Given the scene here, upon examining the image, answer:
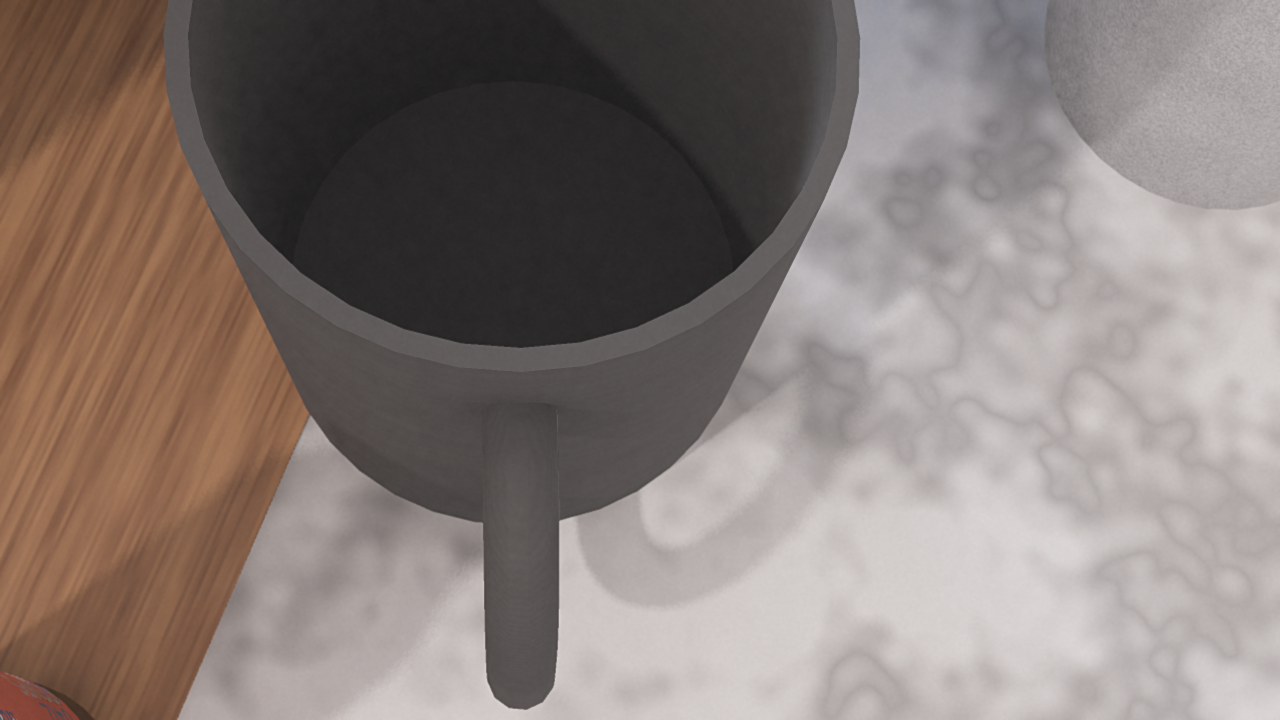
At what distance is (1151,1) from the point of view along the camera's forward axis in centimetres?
29.7

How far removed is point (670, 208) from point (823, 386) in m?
0.044

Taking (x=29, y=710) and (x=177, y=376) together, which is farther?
(x=177, y=376)

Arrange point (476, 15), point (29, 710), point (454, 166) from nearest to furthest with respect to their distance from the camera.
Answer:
point (29, 710)
point (476, 15)
point (454, 166)

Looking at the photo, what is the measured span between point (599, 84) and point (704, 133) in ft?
0.087

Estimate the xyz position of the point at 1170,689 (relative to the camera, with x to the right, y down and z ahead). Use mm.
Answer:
(97, 60, 315)

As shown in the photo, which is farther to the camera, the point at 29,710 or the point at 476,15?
the point at 476,15

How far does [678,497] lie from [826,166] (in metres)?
0.112

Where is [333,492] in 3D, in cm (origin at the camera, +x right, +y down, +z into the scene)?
(-5.6, 2.4, 31.4)

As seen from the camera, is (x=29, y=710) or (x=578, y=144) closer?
(x=29, y=710)

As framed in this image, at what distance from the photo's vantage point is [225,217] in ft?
0.692

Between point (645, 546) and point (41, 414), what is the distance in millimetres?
112

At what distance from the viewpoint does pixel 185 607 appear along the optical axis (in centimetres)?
30.6

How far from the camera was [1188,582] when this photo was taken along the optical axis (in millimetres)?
321

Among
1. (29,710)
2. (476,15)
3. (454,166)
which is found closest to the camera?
(29,710)

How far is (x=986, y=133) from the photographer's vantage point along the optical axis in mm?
342

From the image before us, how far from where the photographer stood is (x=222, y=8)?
0.234m

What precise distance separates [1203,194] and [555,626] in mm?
175

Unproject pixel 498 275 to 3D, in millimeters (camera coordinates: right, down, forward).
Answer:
(-26, -16, 322)

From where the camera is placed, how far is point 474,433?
0.796 ft

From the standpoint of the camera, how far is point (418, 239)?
1.058ft

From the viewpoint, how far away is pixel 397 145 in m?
0.327
